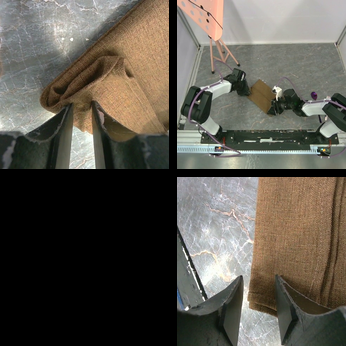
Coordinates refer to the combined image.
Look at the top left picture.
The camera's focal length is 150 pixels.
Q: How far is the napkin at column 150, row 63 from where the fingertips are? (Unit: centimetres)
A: Approximately 8.5 centimetres.
